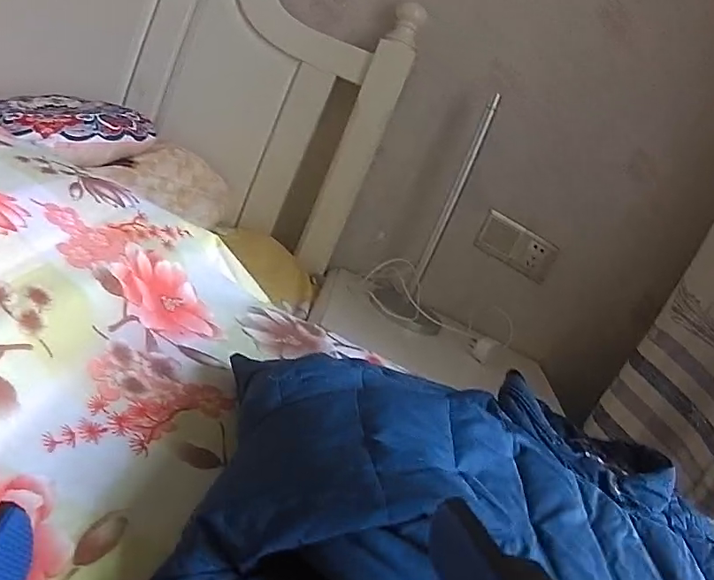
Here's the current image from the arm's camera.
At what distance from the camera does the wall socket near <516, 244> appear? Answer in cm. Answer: 110.2
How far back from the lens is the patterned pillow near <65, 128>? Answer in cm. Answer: 71.2
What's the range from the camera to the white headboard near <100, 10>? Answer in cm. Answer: 95.7
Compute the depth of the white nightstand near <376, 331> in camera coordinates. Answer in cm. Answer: 90.3
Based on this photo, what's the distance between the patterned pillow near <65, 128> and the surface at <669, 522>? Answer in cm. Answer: 87.8
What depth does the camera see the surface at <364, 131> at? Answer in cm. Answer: 101.0
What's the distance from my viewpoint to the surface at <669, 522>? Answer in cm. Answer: 35.6
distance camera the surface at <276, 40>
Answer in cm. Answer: 97.5
